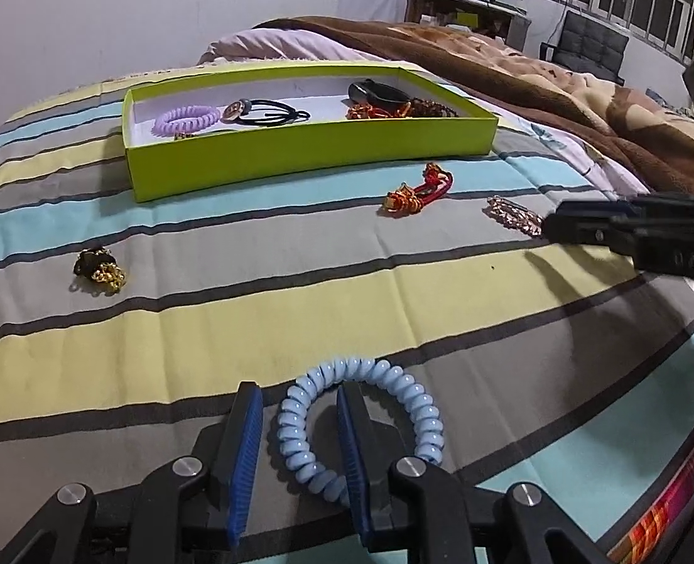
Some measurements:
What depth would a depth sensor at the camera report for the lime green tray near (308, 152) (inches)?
About 9.0 inches
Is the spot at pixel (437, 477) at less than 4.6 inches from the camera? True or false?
True
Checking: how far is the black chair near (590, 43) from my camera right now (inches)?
About 66.5 inches
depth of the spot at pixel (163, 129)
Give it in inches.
About 10.3 inches
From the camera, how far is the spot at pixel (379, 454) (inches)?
About 3.3 inches
